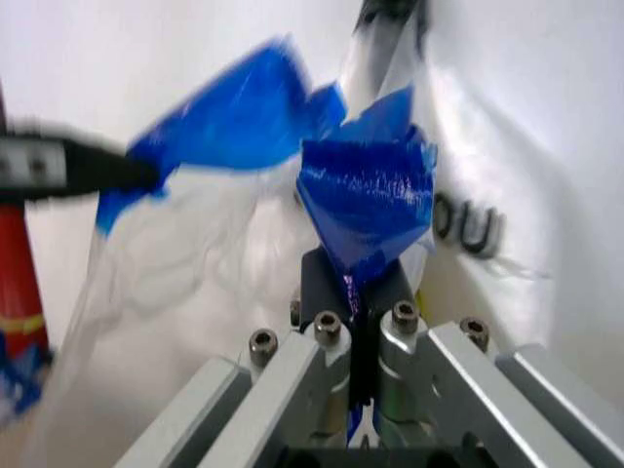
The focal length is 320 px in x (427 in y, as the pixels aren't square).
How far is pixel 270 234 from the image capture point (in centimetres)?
35.5

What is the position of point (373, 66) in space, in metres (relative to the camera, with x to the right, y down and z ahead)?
(0.055, -0.110, 0.272)

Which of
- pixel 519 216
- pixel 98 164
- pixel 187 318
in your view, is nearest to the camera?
pixel 98 164

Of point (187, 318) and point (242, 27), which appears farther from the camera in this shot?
point (187, 318)

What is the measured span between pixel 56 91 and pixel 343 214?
2.177 feet

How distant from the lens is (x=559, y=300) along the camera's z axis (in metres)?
0.27

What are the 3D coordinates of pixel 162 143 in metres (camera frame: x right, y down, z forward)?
(-0.070, -0.033, 0.149)

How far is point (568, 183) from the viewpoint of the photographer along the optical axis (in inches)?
9.89

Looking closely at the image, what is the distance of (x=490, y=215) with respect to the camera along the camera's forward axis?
0.787ft

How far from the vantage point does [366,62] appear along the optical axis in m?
0.28

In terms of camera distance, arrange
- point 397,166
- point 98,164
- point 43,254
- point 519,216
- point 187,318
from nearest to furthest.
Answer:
point 397,166 < point 98,164 < point 519,216 < point 187,318 < point 43,254

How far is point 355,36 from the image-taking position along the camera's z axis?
283mm

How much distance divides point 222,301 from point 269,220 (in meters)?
0.14

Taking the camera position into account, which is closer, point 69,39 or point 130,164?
point 130,164

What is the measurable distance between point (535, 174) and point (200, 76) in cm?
37.1

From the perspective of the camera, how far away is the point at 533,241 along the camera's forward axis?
23.5 cm

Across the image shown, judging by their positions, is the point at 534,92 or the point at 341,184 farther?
the point at 534,92

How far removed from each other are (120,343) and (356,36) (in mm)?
561

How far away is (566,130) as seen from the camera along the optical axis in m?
0.25

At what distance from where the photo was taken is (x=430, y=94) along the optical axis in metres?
0.27

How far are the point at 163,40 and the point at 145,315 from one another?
322 millimetres

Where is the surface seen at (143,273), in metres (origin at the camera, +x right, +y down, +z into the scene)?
(-0.263, 0.043, 0.497)

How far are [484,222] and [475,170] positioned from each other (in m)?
0.03
